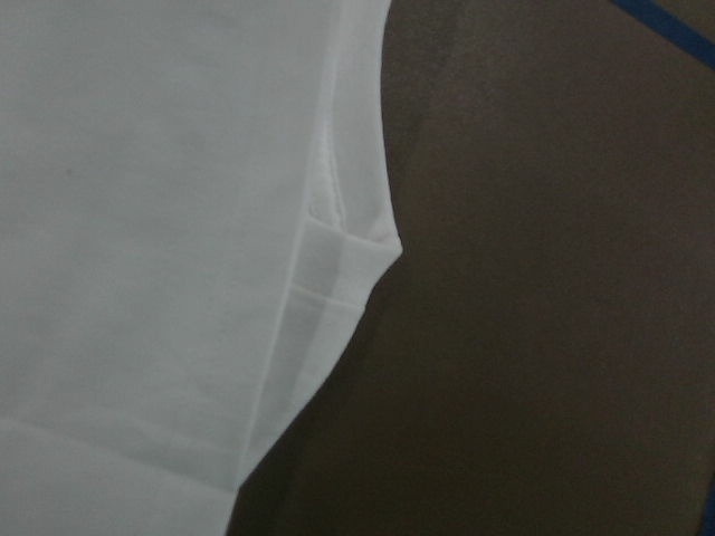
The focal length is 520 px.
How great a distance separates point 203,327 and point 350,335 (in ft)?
0.145

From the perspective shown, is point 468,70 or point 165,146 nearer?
point 165,146

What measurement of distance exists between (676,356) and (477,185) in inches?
4.21

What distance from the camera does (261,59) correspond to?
0.158m

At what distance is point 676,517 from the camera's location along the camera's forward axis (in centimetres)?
20.0

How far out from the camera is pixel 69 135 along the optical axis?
14.1 centimetres

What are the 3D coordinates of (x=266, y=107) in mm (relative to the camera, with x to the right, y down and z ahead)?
(-28, -48, 158)

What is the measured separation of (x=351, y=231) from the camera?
0.163m

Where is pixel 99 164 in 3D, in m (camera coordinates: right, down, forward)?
(-0.072, -0.028, 0.144)

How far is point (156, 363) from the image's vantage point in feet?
0.481

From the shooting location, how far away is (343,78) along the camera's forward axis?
165mm

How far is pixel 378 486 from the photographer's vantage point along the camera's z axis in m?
0.166

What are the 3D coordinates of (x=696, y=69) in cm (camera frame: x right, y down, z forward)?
(13.7, -8.0, 20.8)

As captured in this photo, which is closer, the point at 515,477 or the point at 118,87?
the point at 118,87

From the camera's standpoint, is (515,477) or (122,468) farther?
(515,477)

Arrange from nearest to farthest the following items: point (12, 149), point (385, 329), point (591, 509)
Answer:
point (12, 149) < point (385, 329) < point (591, 509)

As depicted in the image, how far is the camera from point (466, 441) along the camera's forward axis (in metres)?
0.176

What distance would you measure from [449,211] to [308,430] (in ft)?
0.279

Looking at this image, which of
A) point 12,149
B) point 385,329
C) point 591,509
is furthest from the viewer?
point 591,509

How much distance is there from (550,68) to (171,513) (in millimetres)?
193

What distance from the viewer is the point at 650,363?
19.8cm

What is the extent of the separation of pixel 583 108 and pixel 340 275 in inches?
4.44

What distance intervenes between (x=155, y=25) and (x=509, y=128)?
119 mm
